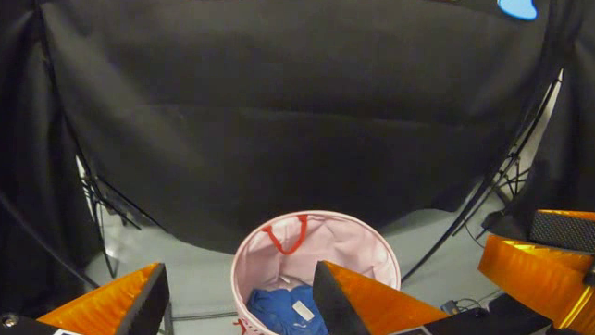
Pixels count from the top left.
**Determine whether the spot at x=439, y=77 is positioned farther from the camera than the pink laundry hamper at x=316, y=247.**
No

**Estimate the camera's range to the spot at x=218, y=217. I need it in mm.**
Approximately 1009 mm

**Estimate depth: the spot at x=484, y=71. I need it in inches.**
Approximately 24.9 in

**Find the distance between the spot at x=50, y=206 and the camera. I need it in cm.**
Approximately 65.1 cm

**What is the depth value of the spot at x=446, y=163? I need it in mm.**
Approximately 847 mm

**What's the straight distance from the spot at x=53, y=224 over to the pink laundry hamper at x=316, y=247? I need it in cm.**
Approximately 81.6 cm

